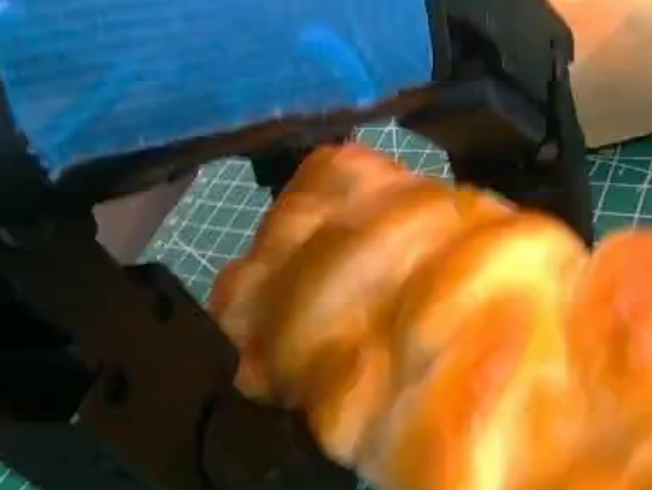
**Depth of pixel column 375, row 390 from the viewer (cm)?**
9.5 centimetres

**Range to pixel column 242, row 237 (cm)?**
21.6 centimetres

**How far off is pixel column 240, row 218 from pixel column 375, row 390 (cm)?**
13.6 centimetres

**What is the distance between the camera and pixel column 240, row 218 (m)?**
0.224 metres

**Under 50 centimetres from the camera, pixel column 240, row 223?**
yes

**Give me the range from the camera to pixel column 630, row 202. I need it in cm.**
15.8 centimetres

